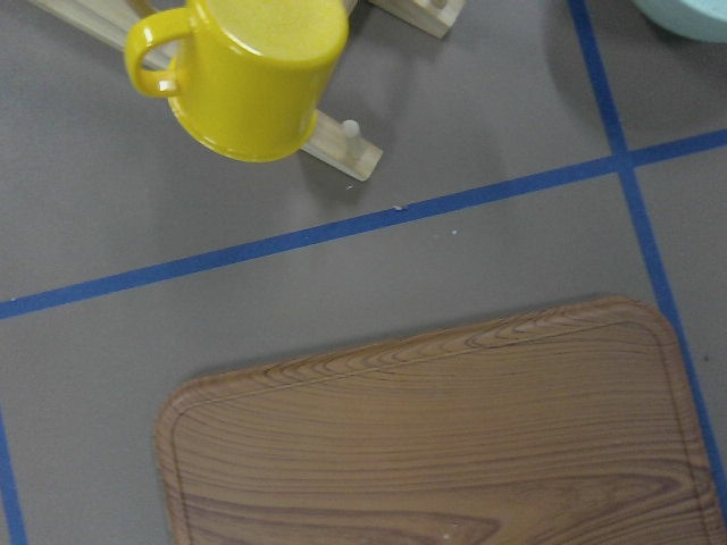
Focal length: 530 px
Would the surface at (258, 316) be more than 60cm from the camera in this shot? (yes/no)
no
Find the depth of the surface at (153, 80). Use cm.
23.3cm
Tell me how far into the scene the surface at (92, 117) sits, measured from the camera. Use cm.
32.2cm
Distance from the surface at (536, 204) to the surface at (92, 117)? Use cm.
27.3cm
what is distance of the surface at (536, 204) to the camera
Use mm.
311mm
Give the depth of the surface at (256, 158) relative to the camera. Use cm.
26.2cm
